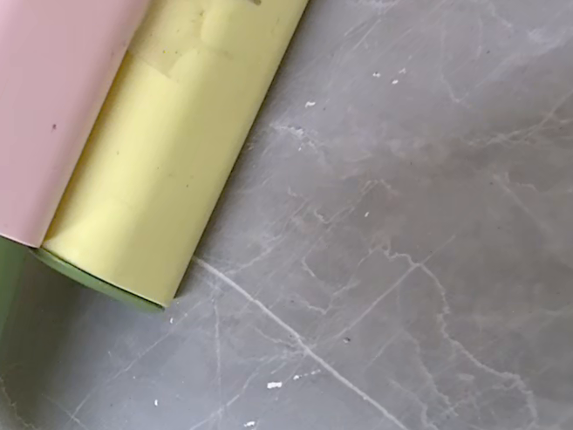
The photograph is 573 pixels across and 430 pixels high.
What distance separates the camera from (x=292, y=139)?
265mm

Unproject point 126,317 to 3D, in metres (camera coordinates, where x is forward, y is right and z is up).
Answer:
(0.269, -0.076, -0.046)

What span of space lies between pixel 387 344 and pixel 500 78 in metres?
0.098

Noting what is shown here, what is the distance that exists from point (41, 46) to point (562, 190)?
0.169 meters

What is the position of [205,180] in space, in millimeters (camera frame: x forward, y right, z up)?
(248, -35, 13)

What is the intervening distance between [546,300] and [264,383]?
9.8cm

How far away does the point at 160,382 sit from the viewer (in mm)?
249

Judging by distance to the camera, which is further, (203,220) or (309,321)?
(203,220)

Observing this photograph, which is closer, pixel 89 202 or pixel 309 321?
pixel 89 202

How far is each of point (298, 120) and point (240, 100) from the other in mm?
27

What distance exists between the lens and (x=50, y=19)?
17.1cm

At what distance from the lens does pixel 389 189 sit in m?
0.238

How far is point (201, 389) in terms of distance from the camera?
0.240 metres

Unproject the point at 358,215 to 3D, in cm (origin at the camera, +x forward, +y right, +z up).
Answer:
(23.9, 2.6, -0.1)

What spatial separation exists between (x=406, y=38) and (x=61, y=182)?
5.90 inches

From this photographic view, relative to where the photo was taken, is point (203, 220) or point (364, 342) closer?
point (364, 342)

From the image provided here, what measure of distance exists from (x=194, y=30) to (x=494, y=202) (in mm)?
122

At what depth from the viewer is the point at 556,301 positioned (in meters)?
0.201

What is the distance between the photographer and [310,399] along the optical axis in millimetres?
220

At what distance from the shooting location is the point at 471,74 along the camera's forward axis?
0.241 meters

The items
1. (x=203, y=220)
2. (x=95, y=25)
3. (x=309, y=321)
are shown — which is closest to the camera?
(x=95, y=25)

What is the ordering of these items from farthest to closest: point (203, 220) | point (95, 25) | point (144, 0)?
point (203, 220), point (144, 0), point (95, 25)

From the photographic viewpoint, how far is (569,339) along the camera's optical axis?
196 millimetres
